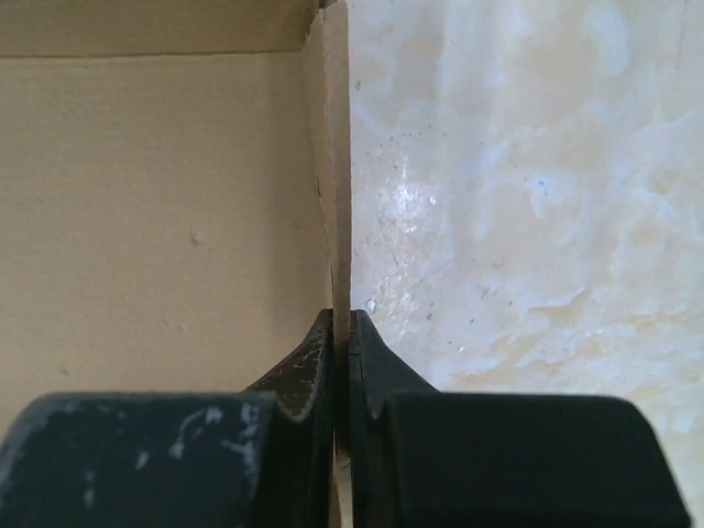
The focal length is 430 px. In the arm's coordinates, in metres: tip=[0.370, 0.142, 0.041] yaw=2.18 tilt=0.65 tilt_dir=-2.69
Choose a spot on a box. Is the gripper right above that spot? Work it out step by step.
Box: at (174, 154)
Spot straight below the gripper: (334, 302)
Gap right in the picture: about -0.057 m
Gap up in the picture: about 0.057 m
Picture right, in the arm's axes = (cos(yaw), sin(yaw)) = (cos(2.18), sin(2.18)) = (-0.572, 0.820)
Picture up, in the arm's axes = (-sin(yaw), cos(yaw)) = (-0.820, -0.572)
Move = gap right * picture right + gap up * picture up = -0.057 * (-0.572, 0.820) + 0.057 * (-0.820, -0.572) = (-0.014, -0.079) m
Target = tip + move = (0.370, 0.142) + (-0.014, -0.079) = (0.356, 0.063) m
Length of the move = sqrt((-0.014)^2 + (-0.079)^2) = 0.080 m
Lined up (within 0.02 m)? 0.080 >= 0.02, so no
